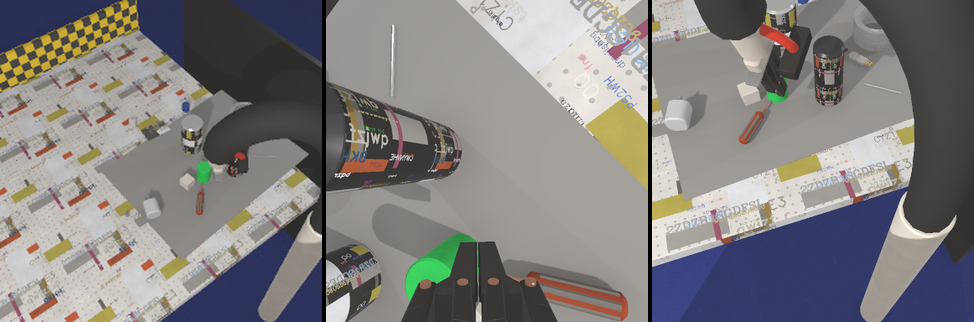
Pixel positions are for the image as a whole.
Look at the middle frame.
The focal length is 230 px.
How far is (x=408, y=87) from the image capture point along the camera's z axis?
230 millimetres

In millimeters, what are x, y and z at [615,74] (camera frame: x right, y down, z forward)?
(100, -67, 182)

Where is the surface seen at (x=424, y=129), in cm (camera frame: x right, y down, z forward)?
(-4.2, -2.1, 15.1)

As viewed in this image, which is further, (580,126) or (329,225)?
(329,225)

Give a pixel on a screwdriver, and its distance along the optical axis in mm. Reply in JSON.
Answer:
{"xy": [581, 296], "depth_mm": 167}

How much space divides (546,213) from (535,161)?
0.044 meters

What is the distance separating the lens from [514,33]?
8.00 inches

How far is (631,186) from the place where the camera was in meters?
0.177

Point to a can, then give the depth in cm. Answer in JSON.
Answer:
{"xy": [347, 141], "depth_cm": 8.9}

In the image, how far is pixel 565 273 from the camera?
0.617 feet

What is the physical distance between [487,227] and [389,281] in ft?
0.403

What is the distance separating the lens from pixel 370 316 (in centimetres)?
23.8

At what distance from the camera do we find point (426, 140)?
14.8 cm

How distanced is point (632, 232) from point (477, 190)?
0.125 metres

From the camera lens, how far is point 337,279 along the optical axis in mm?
189

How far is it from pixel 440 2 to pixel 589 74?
0.157 meters

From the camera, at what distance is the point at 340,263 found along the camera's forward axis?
0.662 ft

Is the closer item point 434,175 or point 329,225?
point 434,175
